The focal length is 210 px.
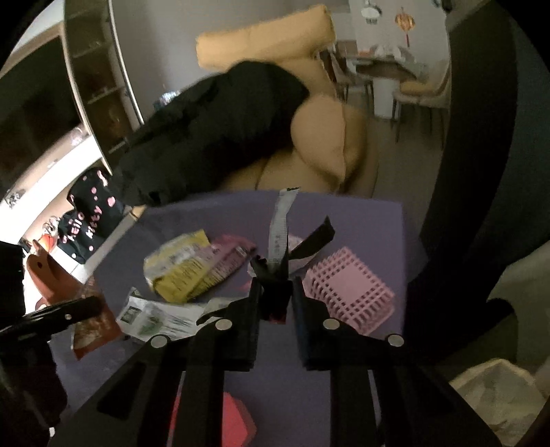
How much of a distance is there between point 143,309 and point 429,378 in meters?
0.258

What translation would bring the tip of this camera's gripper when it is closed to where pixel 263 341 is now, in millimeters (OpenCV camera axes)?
(-12, 67, 50)

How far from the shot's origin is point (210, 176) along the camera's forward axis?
42.9 cm

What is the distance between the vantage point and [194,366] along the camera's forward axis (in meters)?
0.053

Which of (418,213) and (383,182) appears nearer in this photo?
(418,213)

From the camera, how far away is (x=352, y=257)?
7.15 inches

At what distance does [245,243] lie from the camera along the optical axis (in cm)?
27.2

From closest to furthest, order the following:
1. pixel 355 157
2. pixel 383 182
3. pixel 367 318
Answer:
pixel 367 318 < pixel 355 157 < pixel 383 182

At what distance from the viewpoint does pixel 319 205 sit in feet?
0.992

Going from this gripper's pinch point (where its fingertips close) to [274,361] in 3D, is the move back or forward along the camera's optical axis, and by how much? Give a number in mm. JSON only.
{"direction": "forward", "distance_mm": 34}

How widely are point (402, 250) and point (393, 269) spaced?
31mm

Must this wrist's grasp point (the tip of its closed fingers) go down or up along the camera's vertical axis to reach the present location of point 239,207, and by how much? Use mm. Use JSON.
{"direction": "up", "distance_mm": 76}

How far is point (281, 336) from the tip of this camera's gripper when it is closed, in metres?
0.079

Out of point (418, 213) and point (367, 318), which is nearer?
point (367, 318)

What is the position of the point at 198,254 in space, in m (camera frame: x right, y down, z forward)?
(-0.096, 0.029, 0.254)

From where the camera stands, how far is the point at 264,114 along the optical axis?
0.476m

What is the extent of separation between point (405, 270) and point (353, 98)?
345.2cm

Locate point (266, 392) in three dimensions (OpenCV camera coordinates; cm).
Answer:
(-0.7, 13.6, 14.1)

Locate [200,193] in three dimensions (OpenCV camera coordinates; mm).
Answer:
(-155, -79, 423)

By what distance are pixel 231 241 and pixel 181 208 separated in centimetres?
19.5

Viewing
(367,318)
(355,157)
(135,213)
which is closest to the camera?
(367,318)

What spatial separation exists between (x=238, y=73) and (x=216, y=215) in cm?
53.0

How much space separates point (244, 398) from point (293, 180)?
1.261 ft

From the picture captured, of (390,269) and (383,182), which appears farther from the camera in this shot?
(383,182)

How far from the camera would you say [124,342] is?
0.198 meters

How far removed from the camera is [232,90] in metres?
0.527

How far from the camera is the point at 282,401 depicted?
133 millimetres
